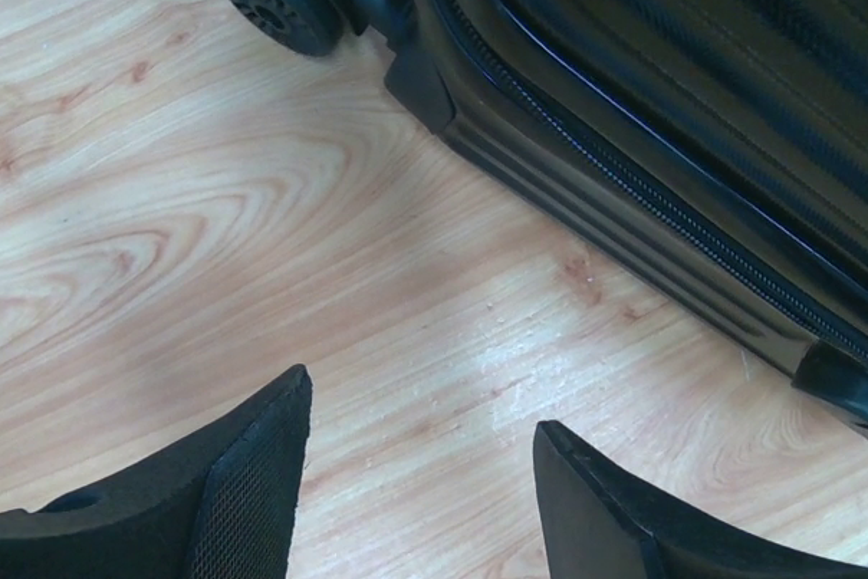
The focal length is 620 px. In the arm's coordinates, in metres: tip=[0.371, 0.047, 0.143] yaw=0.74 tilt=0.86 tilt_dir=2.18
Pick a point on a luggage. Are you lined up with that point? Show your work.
Luggage: at (589, 95)
Where the gripper would land if lowered vertically: (381, 382)
Error right in the picture ≈ 0.042 m
Error up in the picture ≈ 0.083 m
Picture right, in the arm's axes = (cos(yaw), sin(yaw)) = (cos(0.74), sin(0.74)) = (0.738, 0.674)
Picture up, in the arm's axes = (-sin(yaw), cos(yaw)) = (-0.674, 0.738)
Move = error right × picture right + error up × picture up = 0.042 × (0.738, 0.674) + 0.083 × (-0.674, 0.738) = (-0.025, 0.090) m
Goal = tip + move = (0.371, 0.047) + (-0.025, 0.090) = (0.346, 0.137) m
Distance to move = √((-0.025)² + 0.090²) = 0.093 m
Lined up (within 0.02 m)? 0.093 ≥ 0.02, so no
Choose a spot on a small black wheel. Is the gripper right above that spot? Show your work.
Small black wheel: at (314, 30)
Where the gripper would land if lowered vertically: (381, 382)
Error right in the picture ≈ -0.031 m
Error up in the picture ≈ 0.138 m
Picture right, in the arm's axes = (cos(yaw), sin(yaw)) = (cos(0.74), sin(0.74)) = (0.738, 0.674)
Picture up, in the arm's axes = (-sin(yaw), cos(yaw)) = (-0.674, 0.738)
Move = error right × picture right + error up × picture up = -0.031 × (0.738, 0.674) + 0.138 × (-0.674, 0.738) = (-0.116, 0.081) m
Goal = tip + move = (0.371, 0.047) + (-0.116, 0.081) = (0.255, 0.128) m
Distance to move = √((-0.116)² + 0.081²) = 0.141 m
Lined up (within 0.02 m)? 0.141 ≥ 0.02, so no
